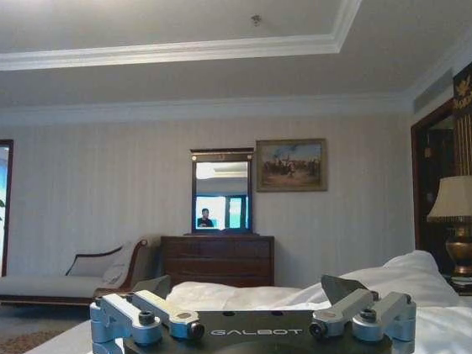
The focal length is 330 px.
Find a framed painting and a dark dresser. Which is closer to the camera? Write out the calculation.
Framed painting: at (291, 166), depth ≈ 377.3 cm
Dark dresser: at (239, 261), depth ≈ 326.8 cm
Compare the depths: 326.8 < 377.3
Closer to the camera: dark dresser
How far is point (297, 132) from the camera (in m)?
3.799
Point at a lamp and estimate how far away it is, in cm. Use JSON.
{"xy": [461, 203], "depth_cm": 224.2}
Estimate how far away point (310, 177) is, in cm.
374.3
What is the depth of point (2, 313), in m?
3.549
